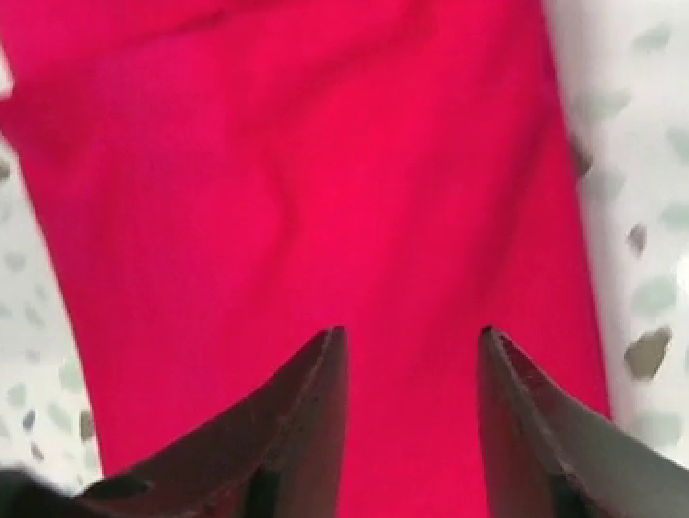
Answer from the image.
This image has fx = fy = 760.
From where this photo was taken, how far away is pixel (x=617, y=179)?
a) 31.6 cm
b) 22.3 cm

b

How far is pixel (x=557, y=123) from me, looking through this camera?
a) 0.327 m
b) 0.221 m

b

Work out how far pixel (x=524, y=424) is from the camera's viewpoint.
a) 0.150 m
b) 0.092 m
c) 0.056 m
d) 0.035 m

b

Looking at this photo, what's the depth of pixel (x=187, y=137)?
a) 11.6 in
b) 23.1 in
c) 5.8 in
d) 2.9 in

a

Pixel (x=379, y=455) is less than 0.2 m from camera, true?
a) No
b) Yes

a

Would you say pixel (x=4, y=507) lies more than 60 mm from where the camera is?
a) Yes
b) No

b

